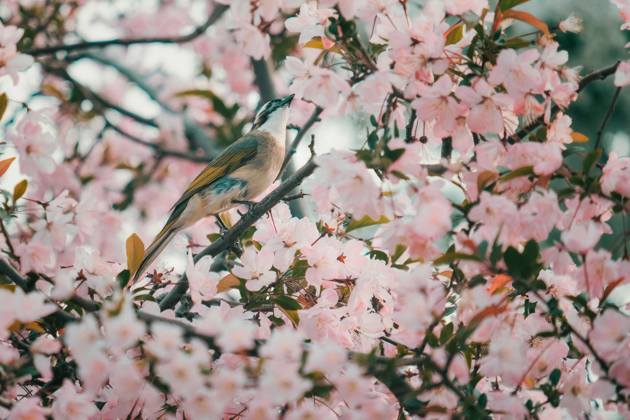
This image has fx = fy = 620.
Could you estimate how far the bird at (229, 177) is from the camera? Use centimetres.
roughly 45.5 centimetres
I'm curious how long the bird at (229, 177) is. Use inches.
roughly 7.1 inches
